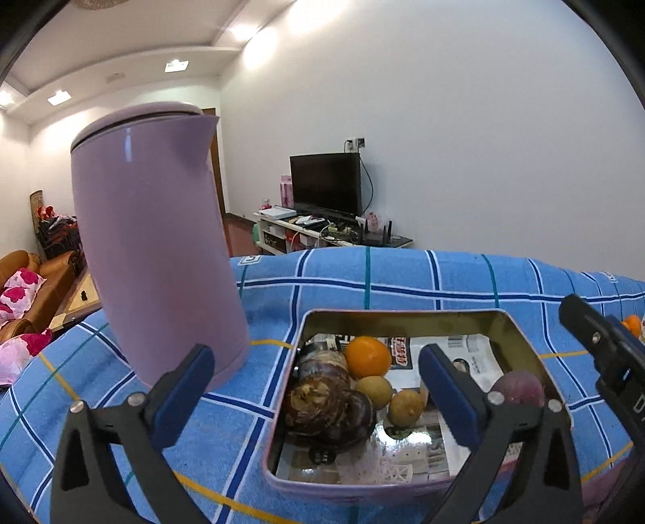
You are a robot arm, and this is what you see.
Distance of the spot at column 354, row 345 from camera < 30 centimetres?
yes
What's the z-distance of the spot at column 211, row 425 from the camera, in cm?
15.5 centimetres
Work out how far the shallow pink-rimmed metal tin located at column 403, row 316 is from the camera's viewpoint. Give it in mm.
211 millimetres
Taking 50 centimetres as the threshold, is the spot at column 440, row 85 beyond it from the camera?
yes
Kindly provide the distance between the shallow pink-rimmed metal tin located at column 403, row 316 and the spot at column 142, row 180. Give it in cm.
22.9 centimetres
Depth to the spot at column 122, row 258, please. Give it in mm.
125 millimetres
